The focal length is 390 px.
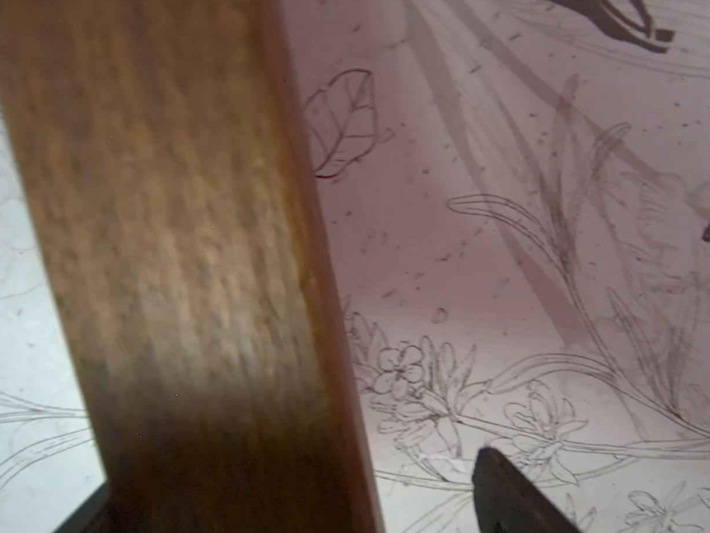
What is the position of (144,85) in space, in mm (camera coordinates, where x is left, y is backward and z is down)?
(34, -59, -27)

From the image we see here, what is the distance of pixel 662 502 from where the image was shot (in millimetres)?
207

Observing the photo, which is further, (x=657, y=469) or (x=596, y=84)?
(x=657, y=469)

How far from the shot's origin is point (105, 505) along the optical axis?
0.240 feet

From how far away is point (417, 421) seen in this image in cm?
17.1

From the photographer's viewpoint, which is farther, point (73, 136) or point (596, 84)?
point (596, 84)

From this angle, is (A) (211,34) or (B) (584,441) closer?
(A) (211,34)

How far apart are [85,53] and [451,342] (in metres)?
0.152

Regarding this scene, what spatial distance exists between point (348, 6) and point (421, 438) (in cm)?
16.2

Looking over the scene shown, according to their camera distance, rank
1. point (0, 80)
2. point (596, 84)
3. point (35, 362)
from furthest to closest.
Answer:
point (596, 84) → point (35, 362) → point (0, 80)

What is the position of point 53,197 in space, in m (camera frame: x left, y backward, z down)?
(0.051, -0.061, -0.011)

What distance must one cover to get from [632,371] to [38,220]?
22.7 cm

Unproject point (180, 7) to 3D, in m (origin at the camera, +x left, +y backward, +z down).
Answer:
(0.027, -0.057, -0.038)

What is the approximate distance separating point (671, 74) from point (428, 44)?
0.109 metres

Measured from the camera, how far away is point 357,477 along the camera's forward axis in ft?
0.246

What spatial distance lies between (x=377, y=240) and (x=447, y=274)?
0.107 feet

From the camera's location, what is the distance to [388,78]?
5.87 inches

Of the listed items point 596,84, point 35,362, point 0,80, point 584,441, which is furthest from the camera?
point 584,441

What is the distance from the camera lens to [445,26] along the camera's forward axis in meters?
0.152

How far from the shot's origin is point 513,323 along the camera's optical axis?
17.6 cm

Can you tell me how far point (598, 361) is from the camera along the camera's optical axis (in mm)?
188

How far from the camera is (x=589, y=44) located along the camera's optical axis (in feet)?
0.549

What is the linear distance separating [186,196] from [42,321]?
11.2 centimetres
